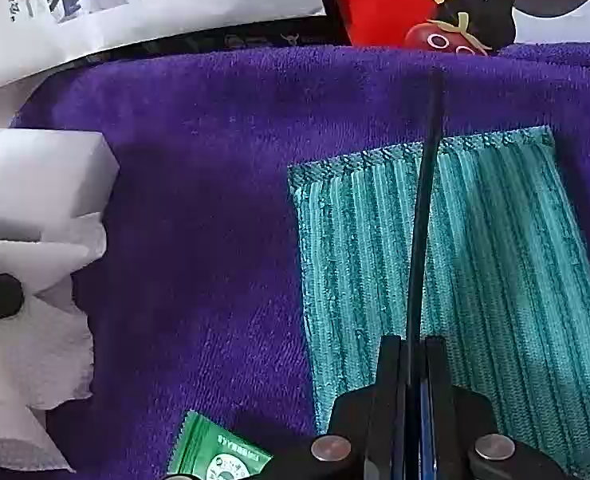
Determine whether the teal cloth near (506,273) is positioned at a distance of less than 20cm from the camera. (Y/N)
Y

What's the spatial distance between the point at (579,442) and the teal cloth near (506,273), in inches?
2.0in or so.

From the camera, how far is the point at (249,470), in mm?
Roughly 133mm.

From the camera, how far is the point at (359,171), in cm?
About 16.6cm.

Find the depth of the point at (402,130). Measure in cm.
That's 17.4cm.

